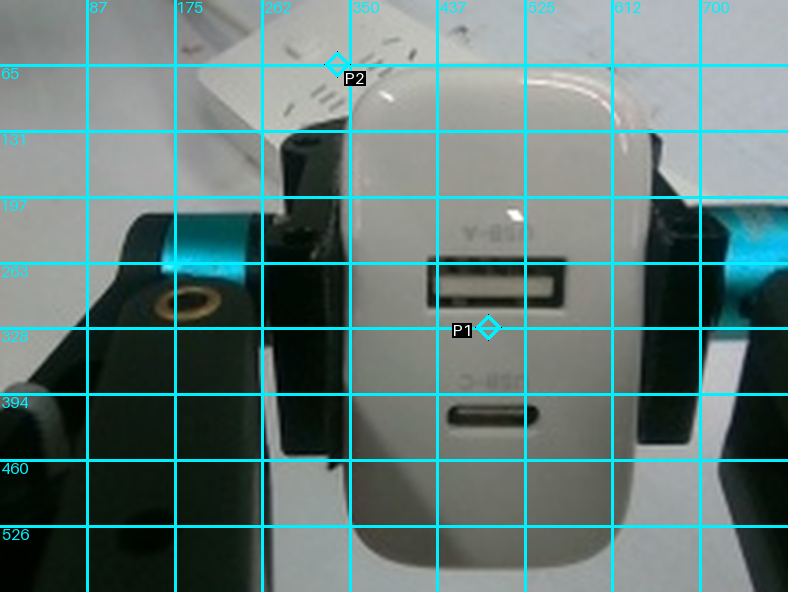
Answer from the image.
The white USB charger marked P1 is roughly 3.5cm across.
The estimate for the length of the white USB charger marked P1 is 6.1cm.
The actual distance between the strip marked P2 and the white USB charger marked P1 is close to 24.3cm.
